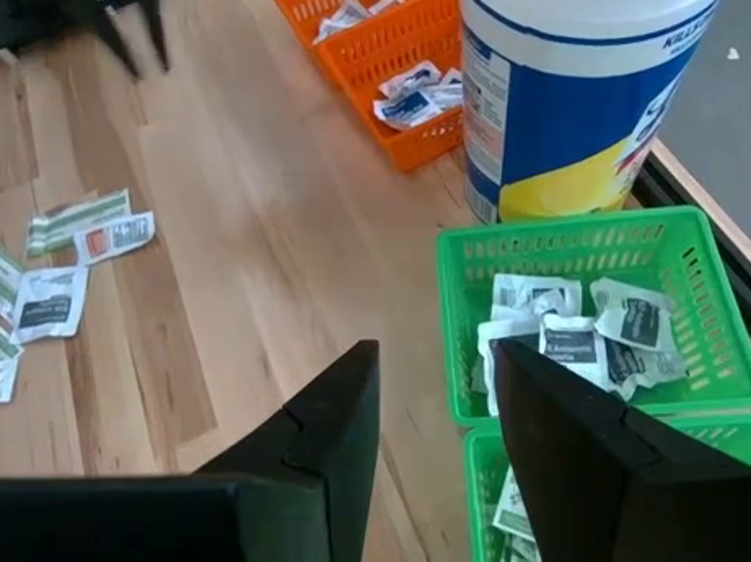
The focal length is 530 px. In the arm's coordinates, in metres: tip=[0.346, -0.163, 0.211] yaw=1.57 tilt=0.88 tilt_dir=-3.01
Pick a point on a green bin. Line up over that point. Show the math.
Green bin: at (597, 334)
Spot straight below the gripper: (467, 471)
Gap right in the image: about 0.079 m
Gap up in the image: about 0.079 m
Image right, in the arm's axes = (cos(yaw), sin(yaw)) = (cos(1.57), sin(1.57)) = (0.001, 1.000)
Image up, in the arm's axes = (-sin(yaw), cos(yaw)) = (-1.000, 0.001)
Move = gap right * image right + gap up * image up = 0.079 * (0.001, 1.000) + 0.079 * (-1.000, 0.001) = (-0.079, 0.079) m
Goal = tip + move = (0.346, -0.163) + (-0.079, 0.079) = (0.267, -0.084) m
Distance to move = sqrt((-0.079)^2 + 0.079^2) = 0.112 m
Lined up to begin with (within 0.02 m)? 0.112 >= 0.02, so no
